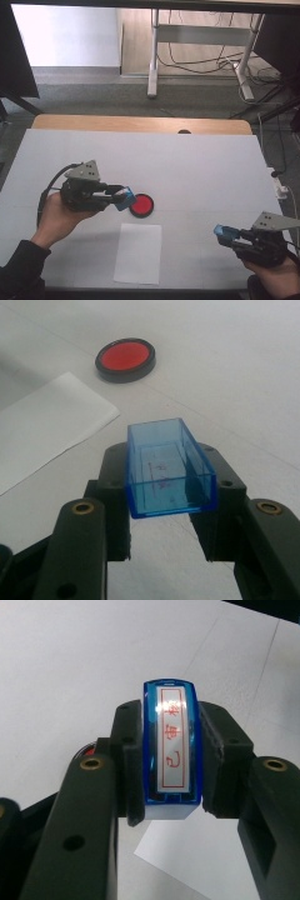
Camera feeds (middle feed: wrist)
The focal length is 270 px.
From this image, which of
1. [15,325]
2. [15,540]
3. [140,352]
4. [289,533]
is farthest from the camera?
[15,325]

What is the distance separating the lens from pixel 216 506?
0.076 metres

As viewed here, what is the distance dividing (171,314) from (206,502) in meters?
0.360

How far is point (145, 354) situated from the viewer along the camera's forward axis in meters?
0.303

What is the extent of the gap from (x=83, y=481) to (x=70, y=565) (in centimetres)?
17.7

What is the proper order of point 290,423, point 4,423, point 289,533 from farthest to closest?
point 4,423 → point 290,423 → point 289,533

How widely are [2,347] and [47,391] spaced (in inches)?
5.75

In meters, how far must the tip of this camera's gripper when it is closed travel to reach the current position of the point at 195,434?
0.133

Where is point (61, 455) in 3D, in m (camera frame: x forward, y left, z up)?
(0.244, 0.081, -0.005)

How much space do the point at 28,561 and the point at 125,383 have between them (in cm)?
25.4

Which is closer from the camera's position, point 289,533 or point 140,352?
point 289,533

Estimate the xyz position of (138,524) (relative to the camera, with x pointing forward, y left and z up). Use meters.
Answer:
(0.197, 0.009, -0.054)

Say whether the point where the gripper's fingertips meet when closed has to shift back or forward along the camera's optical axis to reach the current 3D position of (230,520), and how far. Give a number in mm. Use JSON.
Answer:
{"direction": "back", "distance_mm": 36}

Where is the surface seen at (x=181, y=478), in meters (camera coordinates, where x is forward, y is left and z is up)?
(0.077, -0.009, -0.008)

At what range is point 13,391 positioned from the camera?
312mm

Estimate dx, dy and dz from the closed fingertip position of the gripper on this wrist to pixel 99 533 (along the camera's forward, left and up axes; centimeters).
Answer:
(-5.2, 1.4, -1.3)

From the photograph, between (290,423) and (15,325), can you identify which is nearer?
(290,423)

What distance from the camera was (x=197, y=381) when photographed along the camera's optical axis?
28.3cm

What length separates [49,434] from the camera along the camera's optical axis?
10.31 inches

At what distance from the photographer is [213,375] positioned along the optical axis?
0.285 metres

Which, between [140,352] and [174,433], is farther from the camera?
[140,352]

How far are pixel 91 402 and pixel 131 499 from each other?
222mm

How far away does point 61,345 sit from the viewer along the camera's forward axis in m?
0.361

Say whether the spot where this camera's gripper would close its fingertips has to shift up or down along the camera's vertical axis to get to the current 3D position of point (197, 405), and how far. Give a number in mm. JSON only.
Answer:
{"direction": "up", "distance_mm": 49}

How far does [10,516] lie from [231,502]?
0.640 feet

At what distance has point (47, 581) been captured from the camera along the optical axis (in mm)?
47

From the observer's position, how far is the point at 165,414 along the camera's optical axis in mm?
259
